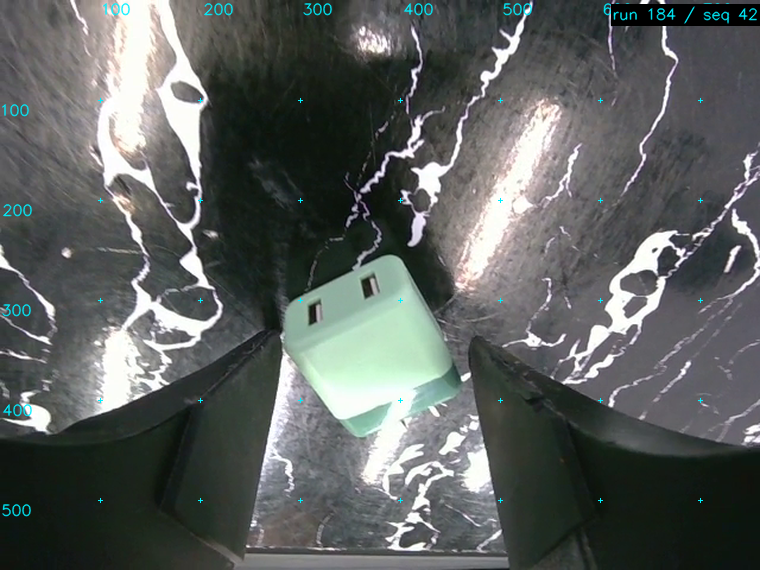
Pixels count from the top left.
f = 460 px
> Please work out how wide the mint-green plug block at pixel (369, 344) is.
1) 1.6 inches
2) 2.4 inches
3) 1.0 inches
1
